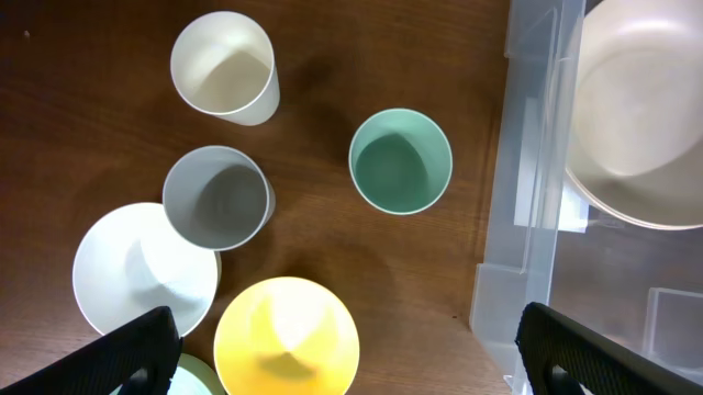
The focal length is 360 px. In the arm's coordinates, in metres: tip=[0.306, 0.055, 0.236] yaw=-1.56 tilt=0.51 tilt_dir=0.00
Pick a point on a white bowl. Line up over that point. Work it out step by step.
White bowl: pixel (143, 270)
Spot straight below the gripper: (348, 248)
Error right in the image ≈ -0.194 m
Error up in the image ≈ -0.023 m
Image right, in the arm's axes = (cos(yaw), sin(yaw)) = (cos(-1.56), sin(-1.56)) = (0.011, -1.000)
Image up, in the arm's axes = (-sin(yaw), cos(yaw)) = (1.000, 0.011)
Move = error right × image right + error up × image up = -0.194 × (0.011, -1.000) + (-0.023) × (1.000, 0.011) = (-0.025, 0.194) m
Goal = tip + move = (0.306, 0.055) + (-0.025, 0.194) = (0.281, 0.249) m
Length of the move = √((-0.025)² + 0.194²) = 0.196 m
Lined up to begin with (within 0.02 m)? 0.196 ≥ 0.02, so no
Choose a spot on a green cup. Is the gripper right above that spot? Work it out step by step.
Green cup: pixel (399, 151)
Spot straight below the gripper: (348, 248)
Error right in the image ≈ 0.045 m
Error up in the image ≈ 0.092 m
Image right, in the arm's axes = (cos(yaw), sin(yaw)) = (cos(-1.56), sin(-1.56)) = (0.011, -1.000)
Image up, in the arm's axes = (-sin(yaw), cos(yaw)) = (1.000, 0.011)
Move = error right × image right + error up × image up = 0.045 × (0.011, -1.000) + 0.092 × (1.000, 0.011) = (0.092, -0.044) m
Goal = tip + move = (0.306, 0.055) + (0.092, -0.044) = (0.398, 0.011) m
Length of the move = √(0.092² + (-0.044)²) = 0.102 m
Lined up (within 0.02 m)? 0.102 ≥ 0.02, so no
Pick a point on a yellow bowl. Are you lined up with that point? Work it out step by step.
Yellow bowl: pixel (287, 338)
Spot straight below the gripper: (348, 248)
Error right in the image ≈ -0.058 m
Error up in the image ≈ -0.085 m
Image right, in the arm's axes = (cos(yaw), sin(yaw)) = (cos(-1.56), sin(-1.56)) = (0.011, -1.000)
Image up, in the arm's axes = (-sin(yaw), cos(yaw)) = (1.000, 0.011)
Move = error right × image right + error up × image up = -0.058 × (0.011, -1.000) + (-0.085) × (1.000, 0.011) = (-0.086, 0.057) m
Goal = tip + move = (0.306, 0.055) + (-0.086, 0.057) = (0.220, 0.112) m
Length of the move = √((-0.086)² + 0.057²) = 0.103 m
Lined up (within 0.02 m)? 0.103 ≥ 0.02, so no
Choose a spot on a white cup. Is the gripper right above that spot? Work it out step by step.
White cup: pixel (223, 64)
Spot straight below the gripper: (348, 248)
Error right in the image ≈ -0.115 m
Error up in the image ≈ 0.165 m
Image right, in the arm's axes = (cos(yaw), sin(yaw)) = (cos(-1.56), sin(-1.56)) = (0.011, -1.000)
Image up, in the arm's axes = (-sin(yaw), cos(yaw)) = (1.000, 0.011)
Move = error right × image right + error up × image up = -0.115 × (0.011, -1.000) + 0.165 × (1.000, 0.011) = (0.164, 0.117) m
Goal = tip + move = (0.306, 0.055) + (0.164, 0.117) = (0.470, 0.172) m
Length of the move = √(0.164² + 0.117²) = 0.201 m
Lined up (within 0.02 m)? 0.201 ≥ 0.02, so no
